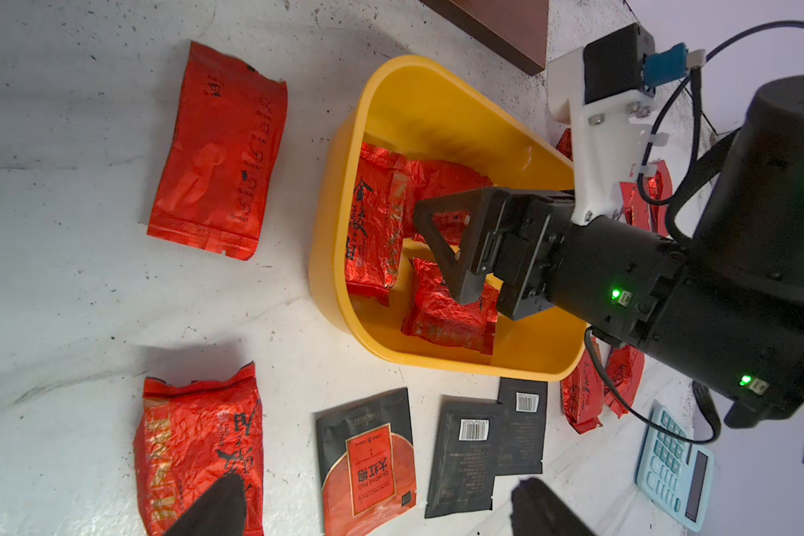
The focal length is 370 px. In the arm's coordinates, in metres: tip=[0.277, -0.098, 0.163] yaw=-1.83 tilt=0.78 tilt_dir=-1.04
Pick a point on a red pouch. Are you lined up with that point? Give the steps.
Red pouch: pixel (209, 207)
Where the gripper would land if lowered vertically: (252, 403)
Offset right in the image ≈ -0.021 m
Offset up in the image ≈ 0.098 m
Image right, in the arm's axes = (cos(yaw), sin(yaw)) = (cos(-1.83), sin(-1.83)) = (-0.256, -0.967)
Image up, in the arm's axes = (-sin(yaw), cos(yaw)) = (0.967, -0.256)
Move = offset right · image right + offset up · image up = -0.021 · (-0.256, -0.967) + 0.098 · (0.967, -0.256) = (0.100, -0.005) m
Goal = tip + move = (0.277, -0.098) + (0.100, -0.005) = (0.377, -0.103) m
Length of the move = √(0.100² + (-0.005)²) = 0.100 m
Lined up (within 0.02 m)? 0.100 ≥ 0.02, so no
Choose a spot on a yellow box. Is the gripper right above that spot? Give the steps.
Yellow box: pixel (419, 114)
Where the gripper would land if lowered vertically: (252, 403)
Offset right in the image ≈ 0.104 m
Offset up in the image ≈ 0.170 m
Image right, in the arm's axes = (cos(yaw), sin(yaw)) = (cos(-1.83), sin(-1.83)) = (-0.256, -0.967)
Image up, in the arm's axes = (-sin(yaw), cos(yaw)) = (0.967, -0.256)
Move = offset right · image right + offset up · image up = 0.104 · (-0.256, -0.967) + 0.170 · (0.967, -0.256) = (0.138, -0.144) m
Goal = tip + move = (0.277, -0.098) + (0.138, -0.144) = (0.415, -0.242) m
Length of the move = √(0.138² + (-0.144)²) = 0.199 m
Lined up (within 0.02 m)? 0.199 ≥ 0.02, so no
